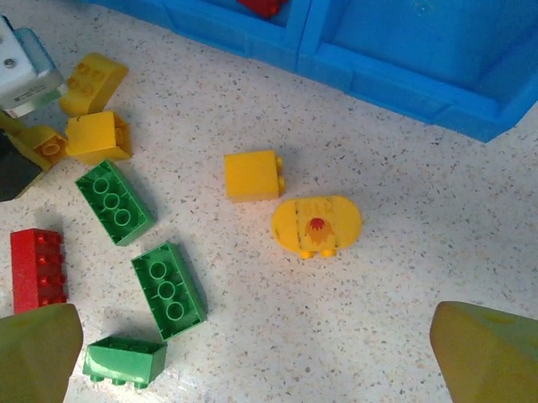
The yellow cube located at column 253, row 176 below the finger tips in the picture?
No.
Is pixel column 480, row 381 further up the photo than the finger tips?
No.
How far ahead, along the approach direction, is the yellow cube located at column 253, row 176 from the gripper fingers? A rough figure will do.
Looking down the gripper's axis, the fingertips are behind the yellow cube located at column 253, row 176 by 7 in.
